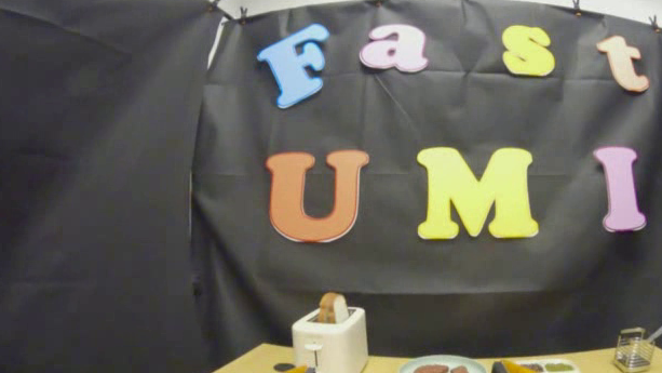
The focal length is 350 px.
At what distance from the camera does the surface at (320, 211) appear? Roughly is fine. 104 cm.
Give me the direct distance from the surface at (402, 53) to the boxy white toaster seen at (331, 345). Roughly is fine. 103 cm.
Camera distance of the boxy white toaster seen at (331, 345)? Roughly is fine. 63 cm.
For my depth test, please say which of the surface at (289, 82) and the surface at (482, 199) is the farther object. The surface at (289, 82).
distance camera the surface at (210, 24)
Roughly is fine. 123 cm.
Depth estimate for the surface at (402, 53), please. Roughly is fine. 111 cm.
